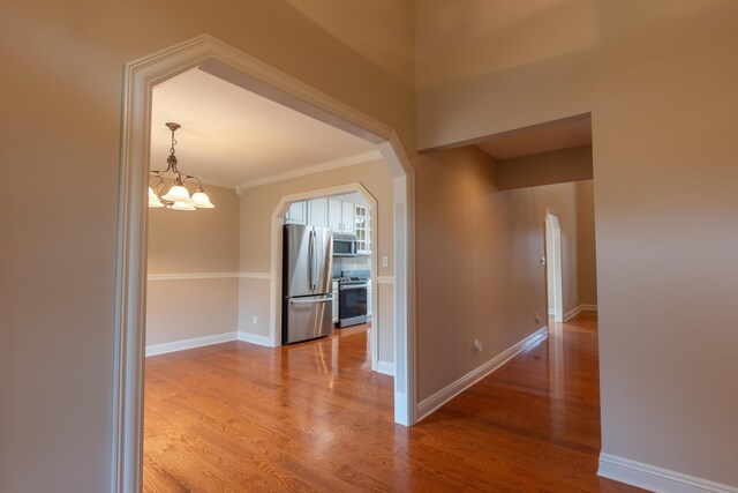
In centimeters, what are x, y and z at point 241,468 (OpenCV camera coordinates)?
(-78, 135, 211)

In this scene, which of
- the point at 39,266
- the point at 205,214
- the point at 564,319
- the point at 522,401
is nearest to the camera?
the point at 39,266

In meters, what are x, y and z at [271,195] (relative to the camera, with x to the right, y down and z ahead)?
(-1.46, -0.76, 5.17)

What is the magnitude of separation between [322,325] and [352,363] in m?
1.47

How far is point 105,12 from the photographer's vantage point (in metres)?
1.16

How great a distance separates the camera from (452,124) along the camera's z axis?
2.65 metres

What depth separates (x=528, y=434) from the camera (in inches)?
99.0

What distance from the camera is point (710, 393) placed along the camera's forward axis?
1.76m

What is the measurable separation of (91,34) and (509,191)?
14.3 feet

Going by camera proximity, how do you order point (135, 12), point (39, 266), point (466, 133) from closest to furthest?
point (39, 266), point (135, 12), point (466, 133)

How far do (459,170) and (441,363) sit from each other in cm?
183

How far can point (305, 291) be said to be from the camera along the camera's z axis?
17.6 feet

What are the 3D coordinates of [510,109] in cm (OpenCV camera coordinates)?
(97, -95, 239)

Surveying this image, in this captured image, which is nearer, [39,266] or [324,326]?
[39,266]

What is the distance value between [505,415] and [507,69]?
8.69ft

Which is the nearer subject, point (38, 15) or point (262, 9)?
point (38, 15)

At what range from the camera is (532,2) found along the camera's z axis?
7.69 ft

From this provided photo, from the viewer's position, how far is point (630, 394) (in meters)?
1.96

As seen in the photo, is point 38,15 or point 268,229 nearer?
point 38,15

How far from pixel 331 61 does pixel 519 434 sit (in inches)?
112

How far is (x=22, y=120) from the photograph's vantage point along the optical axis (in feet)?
3.24

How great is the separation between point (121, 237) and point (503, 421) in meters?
2.82

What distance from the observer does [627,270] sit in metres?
1.98
